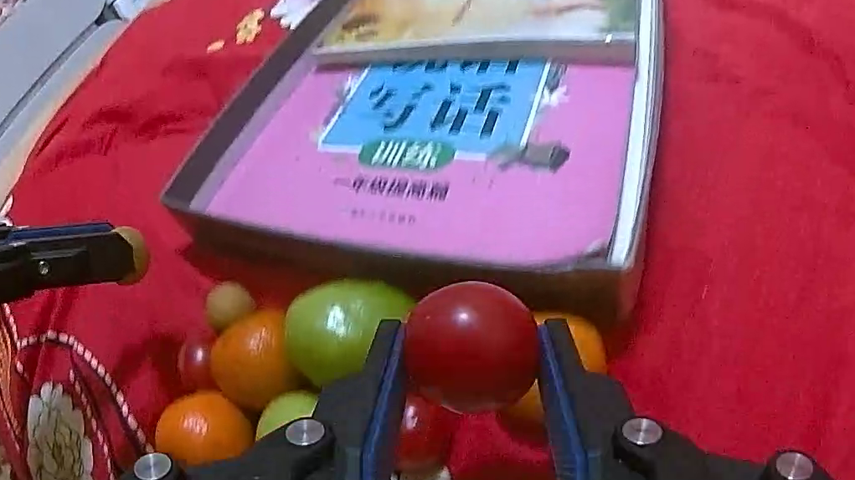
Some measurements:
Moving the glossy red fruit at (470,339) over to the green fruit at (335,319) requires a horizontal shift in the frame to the left.
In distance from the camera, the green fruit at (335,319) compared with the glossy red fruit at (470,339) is farther.
